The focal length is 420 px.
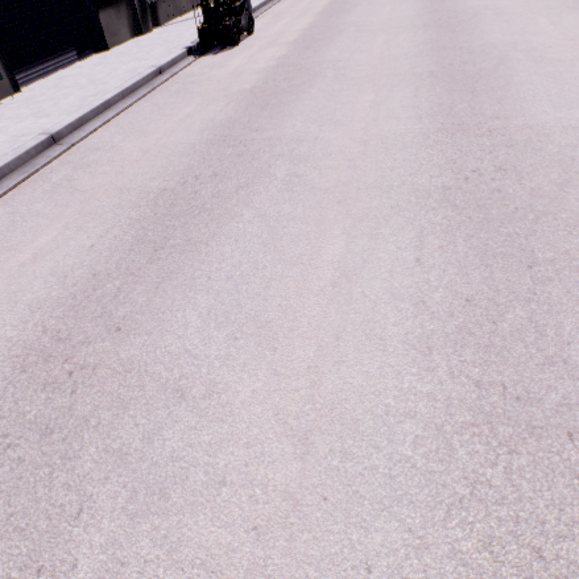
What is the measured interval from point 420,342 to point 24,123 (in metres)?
9.65

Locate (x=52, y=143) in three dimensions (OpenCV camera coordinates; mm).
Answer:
(-4731, -2909, 7916)

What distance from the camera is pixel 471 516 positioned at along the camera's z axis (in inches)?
95.7

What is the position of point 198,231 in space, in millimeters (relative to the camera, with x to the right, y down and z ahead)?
(-1120, -701, 5017)

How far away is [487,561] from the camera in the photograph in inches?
89.2

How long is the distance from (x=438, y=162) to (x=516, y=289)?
2.57 metres

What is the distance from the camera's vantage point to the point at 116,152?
294 inches

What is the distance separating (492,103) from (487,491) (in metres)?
6.56

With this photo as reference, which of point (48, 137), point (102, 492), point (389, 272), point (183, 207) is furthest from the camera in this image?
point (48, 137)

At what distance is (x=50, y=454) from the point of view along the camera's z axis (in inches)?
112

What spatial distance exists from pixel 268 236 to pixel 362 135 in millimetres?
3018

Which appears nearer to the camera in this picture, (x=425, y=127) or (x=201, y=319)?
(x=201, y=319)

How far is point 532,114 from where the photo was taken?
666 cm

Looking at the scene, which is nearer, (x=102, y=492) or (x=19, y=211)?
(x=102, y=492)

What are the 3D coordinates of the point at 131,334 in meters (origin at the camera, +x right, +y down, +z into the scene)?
(-1.46, 0.41, 3.73)

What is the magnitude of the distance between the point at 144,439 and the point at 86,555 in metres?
0.76

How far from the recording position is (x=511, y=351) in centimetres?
329

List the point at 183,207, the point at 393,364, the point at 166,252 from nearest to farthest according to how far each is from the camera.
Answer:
the point at 393,364
the point at 166,252
the point at 183,207

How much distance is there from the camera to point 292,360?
3364 mm

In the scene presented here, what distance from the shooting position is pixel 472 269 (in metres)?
4.04

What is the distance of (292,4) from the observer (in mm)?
20012

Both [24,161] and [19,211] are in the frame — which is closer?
[19,211]

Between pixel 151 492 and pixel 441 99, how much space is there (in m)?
7.59
